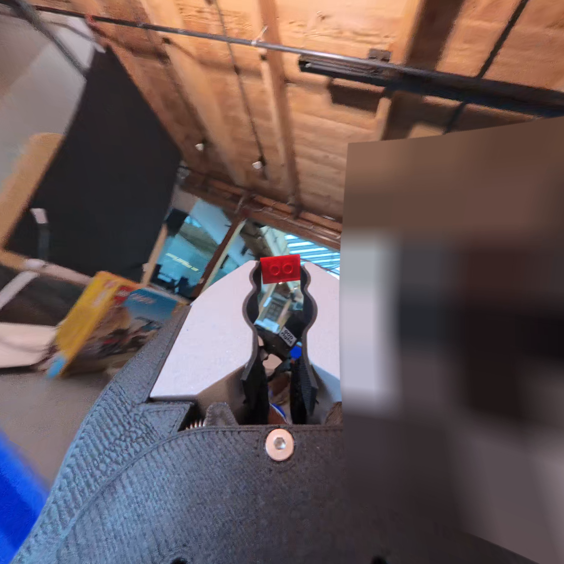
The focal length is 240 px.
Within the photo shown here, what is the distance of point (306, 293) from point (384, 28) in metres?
2.865

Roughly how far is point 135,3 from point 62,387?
4158 millimetres

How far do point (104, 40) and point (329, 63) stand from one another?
3414mm

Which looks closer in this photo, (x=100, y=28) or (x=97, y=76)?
(x=97, y=76)

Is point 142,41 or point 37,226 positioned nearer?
point 37,226

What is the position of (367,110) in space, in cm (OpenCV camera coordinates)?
(92.9, -187.6, 258.6)

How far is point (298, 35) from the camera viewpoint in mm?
2219

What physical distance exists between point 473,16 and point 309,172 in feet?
8.198

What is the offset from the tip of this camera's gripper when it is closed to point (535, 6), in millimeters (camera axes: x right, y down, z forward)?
(1615, -1741, 1363)

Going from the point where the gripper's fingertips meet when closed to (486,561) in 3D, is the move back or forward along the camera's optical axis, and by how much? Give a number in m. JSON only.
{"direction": "back", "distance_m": 0.108}

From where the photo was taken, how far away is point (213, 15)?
240.5cm

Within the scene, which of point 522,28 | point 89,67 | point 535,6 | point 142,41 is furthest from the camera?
point 142,41

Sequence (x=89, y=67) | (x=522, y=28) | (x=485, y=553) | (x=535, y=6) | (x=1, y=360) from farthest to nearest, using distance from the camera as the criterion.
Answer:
(x=522, y=28) → (x=535, y=6) → (x=89, y=67) → (x=1, y=360) → (x=485, y=553)

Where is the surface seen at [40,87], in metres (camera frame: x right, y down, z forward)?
(-3.155, -2.549, 3.094)

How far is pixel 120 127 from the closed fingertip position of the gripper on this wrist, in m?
0.593

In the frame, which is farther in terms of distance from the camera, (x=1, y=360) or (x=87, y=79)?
(x=87, y=79)

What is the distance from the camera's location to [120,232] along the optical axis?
0.546 m

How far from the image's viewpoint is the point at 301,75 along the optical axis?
258.3cm

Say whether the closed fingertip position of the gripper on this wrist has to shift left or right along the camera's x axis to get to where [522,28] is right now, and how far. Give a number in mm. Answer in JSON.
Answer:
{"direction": "right", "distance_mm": 1632}

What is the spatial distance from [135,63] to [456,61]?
4.063m

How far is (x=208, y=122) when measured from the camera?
367.8cm

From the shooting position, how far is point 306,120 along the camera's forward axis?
10.137ft

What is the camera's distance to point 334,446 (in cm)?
4.9

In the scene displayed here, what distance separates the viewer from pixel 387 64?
1.736 m

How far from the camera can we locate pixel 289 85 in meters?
2.750

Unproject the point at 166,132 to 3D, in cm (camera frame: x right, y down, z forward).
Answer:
(-31.4, -40.8, 64.5)
